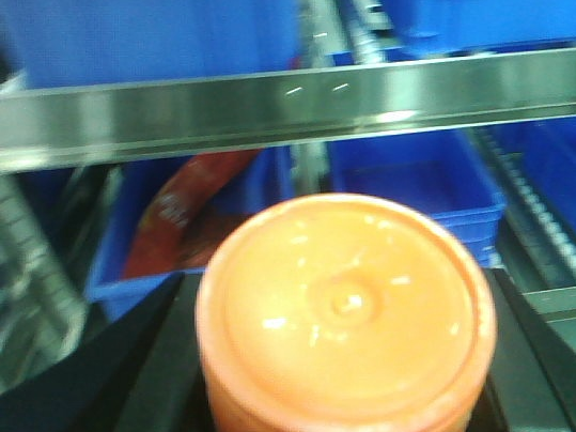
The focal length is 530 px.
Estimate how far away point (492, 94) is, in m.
0.643
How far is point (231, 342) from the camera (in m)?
0.079
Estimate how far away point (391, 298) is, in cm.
8.6
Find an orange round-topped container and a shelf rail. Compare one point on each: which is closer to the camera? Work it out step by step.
Orange round-topped container: at (345, 295), depth ~ 8.6 cm
Shelf rail: at (343, 103), depth ~ 63.8 cm
Depths: 8.6 < 63.8
Closer: orange round-topped container
